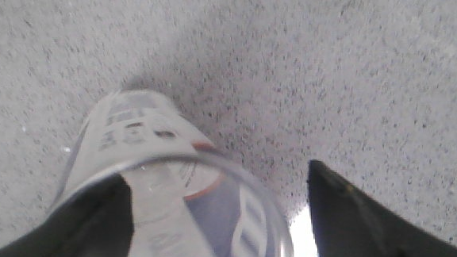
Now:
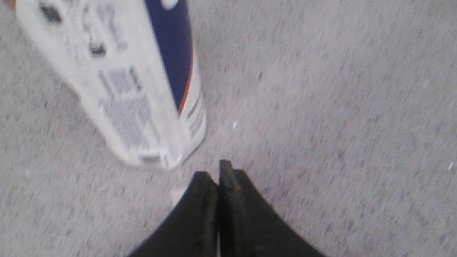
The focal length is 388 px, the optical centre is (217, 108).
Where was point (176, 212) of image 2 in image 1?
on the gripper
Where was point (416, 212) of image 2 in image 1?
out of view
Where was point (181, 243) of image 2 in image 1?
on the gripper
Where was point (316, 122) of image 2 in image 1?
hidden
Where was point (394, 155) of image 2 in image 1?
hidden
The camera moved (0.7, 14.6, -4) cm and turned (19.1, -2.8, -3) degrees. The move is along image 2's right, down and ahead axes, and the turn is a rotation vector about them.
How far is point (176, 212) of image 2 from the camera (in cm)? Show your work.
Match in image 1: it moves with the camera, so can't triangulate
Estimated depth ≈ 9.3 cm
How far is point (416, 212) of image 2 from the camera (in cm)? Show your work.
Match in image 1: out of view, so can't triangulate
Estimated depth ≈ 26.5 cm
